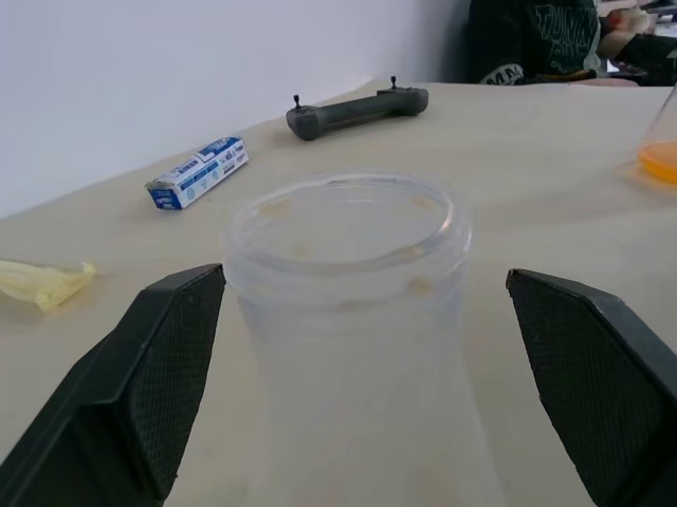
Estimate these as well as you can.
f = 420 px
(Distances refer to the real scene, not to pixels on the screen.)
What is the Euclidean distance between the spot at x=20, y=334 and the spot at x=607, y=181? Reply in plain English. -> The vector from the spot at x=20, y=334 to the spot at x=607, y=181 has a length of 18.9 in.
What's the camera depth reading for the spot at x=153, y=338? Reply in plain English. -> The spot at x=153, y=338 appears at a camera distance of 2.5 in.
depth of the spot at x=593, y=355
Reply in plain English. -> Along the camera's viewing axis, the spot at x=593, y=355 is 2.7 in out.
